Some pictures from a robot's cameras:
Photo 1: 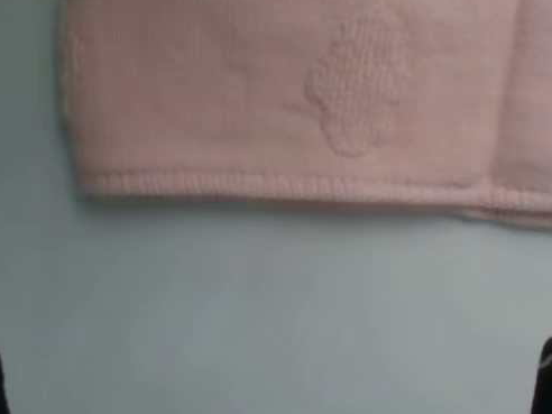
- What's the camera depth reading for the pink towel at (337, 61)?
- approx. 7.0 inches
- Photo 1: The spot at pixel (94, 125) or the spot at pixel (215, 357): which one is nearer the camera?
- the spot at pixel (94, 125)
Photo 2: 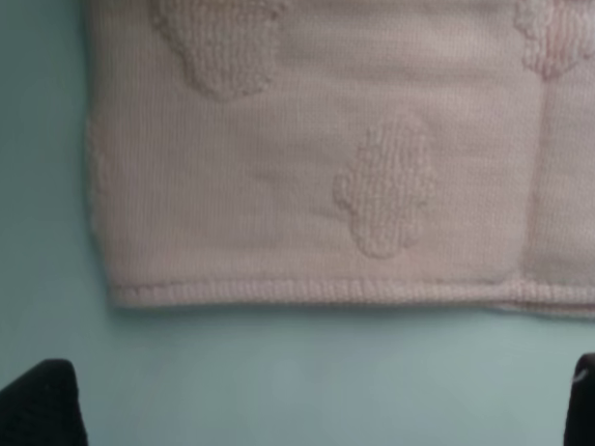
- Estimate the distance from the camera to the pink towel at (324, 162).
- approx. 6.5 inches
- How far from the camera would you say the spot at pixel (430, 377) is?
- approx. 7.2 inches
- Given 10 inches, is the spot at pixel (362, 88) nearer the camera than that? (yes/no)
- yes
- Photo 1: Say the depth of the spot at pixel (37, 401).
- approx. 8.1 inches
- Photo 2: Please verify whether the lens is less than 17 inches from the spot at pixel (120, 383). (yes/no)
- yes
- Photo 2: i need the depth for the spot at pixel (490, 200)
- approx. 6.6 inches
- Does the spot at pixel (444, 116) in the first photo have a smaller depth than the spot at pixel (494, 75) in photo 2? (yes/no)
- no
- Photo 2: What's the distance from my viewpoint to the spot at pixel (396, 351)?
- approx. 7.2 inches
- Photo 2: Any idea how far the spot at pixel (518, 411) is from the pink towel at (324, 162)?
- approx. 3.7 inches
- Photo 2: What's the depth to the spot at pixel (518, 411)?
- approx. 7.3 inches
